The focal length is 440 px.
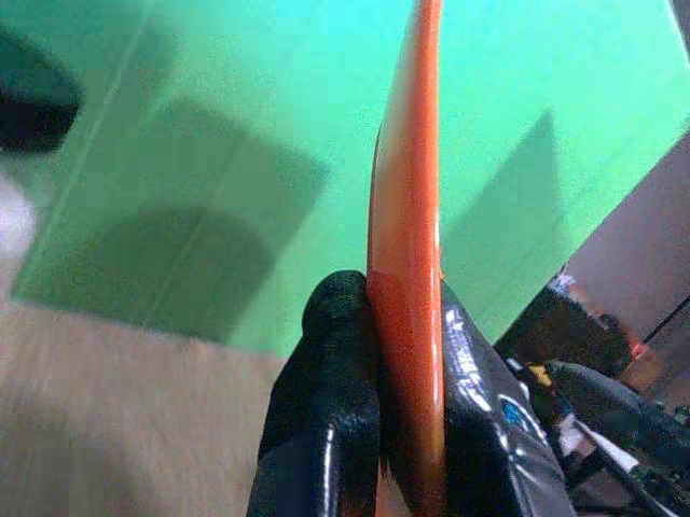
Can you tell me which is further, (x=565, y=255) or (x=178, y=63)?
(x=565, y=255)

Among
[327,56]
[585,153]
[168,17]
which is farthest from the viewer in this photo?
[585,153]

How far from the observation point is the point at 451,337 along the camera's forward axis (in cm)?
6.5

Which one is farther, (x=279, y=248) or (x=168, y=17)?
(x=279, y=248)

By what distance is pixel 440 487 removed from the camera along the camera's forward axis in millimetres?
56

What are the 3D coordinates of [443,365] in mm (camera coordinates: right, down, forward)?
(13, 15, 62)

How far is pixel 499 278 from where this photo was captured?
56.6cm

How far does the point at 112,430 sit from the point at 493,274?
44.3 centimetres

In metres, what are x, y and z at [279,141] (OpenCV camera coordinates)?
(-0.050, -0.085, 0.322)

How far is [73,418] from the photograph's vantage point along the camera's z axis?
0.840 ft

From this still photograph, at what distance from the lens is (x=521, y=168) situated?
458 millimetres

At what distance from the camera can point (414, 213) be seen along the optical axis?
0.198ft

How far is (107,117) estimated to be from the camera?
263 mm

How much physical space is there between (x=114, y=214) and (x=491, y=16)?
315 millimetres

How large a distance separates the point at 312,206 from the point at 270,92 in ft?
0.338

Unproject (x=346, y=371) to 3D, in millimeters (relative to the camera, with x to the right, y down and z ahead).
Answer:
(0, 16, 63)

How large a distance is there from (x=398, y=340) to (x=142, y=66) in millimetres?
261

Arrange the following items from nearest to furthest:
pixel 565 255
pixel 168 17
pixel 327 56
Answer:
pixel 168 17, pixel 327 56, pixel 565 255

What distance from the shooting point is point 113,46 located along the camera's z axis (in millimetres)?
243

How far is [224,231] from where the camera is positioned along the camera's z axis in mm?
346

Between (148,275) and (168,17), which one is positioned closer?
(168,17)

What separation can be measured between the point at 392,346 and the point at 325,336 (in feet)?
0.038

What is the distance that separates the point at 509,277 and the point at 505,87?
26.7 centimetres
